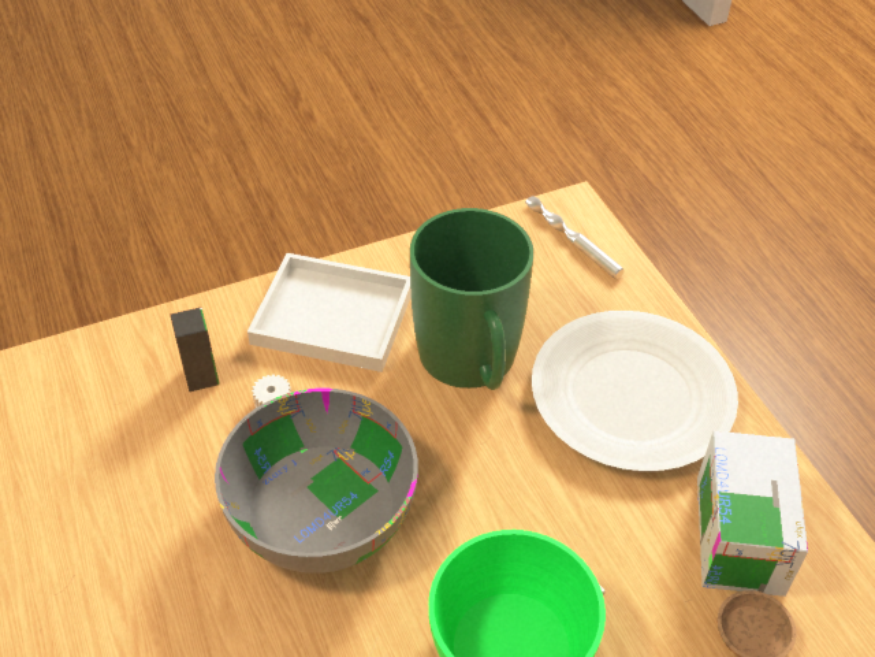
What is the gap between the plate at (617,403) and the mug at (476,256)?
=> 0.7 in
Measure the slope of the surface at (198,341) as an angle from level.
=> 90 deg
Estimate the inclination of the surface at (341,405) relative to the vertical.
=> 9 deg
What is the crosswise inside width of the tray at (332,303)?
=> 3.6 in
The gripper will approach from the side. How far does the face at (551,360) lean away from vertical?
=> 77 deg
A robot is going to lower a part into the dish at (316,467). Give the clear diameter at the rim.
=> 5.6 in
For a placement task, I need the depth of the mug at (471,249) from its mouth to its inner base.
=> 4.6 in
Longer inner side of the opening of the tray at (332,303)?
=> 4.4 in
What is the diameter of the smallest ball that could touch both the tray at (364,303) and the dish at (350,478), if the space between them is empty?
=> 2.9 in
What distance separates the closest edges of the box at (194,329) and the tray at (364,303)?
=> 1.4 in
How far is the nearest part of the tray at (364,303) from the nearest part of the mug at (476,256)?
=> 0.8 in
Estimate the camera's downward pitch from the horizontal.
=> 48 deg
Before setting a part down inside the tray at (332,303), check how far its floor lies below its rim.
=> 0.5 in
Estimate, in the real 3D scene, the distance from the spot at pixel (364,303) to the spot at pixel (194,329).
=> 6.7 in
